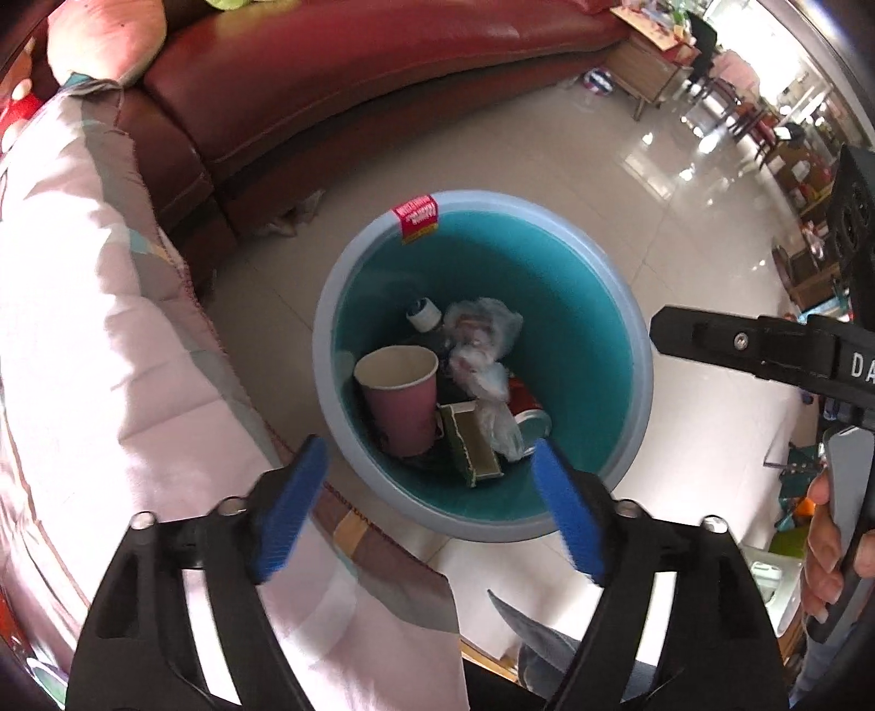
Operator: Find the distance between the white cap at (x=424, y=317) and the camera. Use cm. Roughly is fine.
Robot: about 33 centimeters
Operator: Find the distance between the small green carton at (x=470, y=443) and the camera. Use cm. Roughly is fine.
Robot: about 26 centimeters
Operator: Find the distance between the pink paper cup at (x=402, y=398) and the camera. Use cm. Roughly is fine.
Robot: about 27 centimeters
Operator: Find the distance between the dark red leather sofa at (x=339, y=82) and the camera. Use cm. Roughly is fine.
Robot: about 35 centimeters
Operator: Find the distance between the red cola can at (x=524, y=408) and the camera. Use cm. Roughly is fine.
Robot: about 28 centimeters
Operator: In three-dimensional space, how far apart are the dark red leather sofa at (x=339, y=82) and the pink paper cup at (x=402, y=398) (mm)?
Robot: about 442 millimeters
